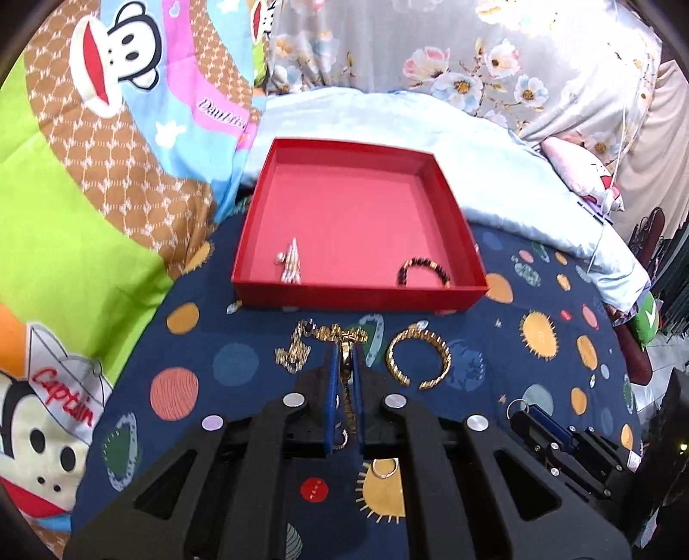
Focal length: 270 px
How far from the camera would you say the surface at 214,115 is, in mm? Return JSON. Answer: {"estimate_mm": 379}
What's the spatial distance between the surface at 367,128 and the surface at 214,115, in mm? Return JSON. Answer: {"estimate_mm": 367}
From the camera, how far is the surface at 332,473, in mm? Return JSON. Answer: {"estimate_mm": 151}
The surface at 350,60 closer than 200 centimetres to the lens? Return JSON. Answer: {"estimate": true}
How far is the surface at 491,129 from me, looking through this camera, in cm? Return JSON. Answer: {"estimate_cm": 85.9}
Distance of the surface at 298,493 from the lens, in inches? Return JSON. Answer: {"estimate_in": 5.4}
